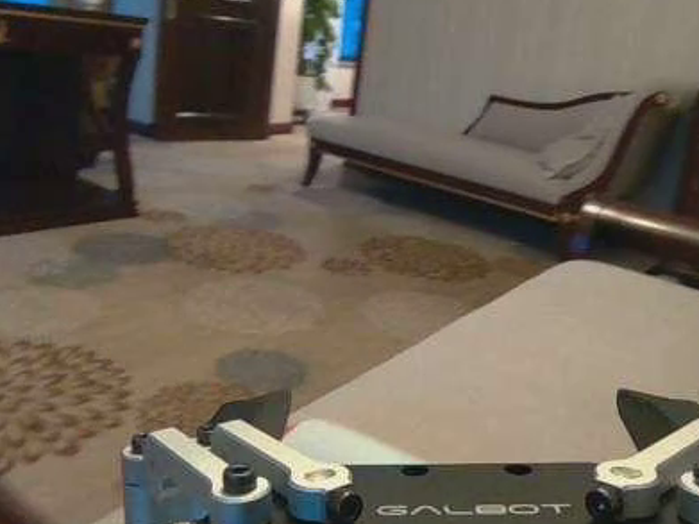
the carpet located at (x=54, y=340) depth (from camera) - 1.95 m
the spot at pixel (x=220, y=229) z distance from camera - 2.99 m
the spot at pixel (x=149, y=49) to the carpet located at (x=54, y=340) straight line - 2.87 m
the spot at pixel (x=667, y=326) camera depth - 1.35 m
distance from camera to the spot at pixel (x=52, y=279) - 2.32 m
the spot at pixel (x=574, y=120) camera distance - 3.54 m
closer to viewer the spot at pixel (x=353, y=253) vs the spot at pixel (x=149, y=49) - the spot at pixel (x=353, y=253)
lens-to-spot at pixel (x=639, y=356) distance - 1.19 m
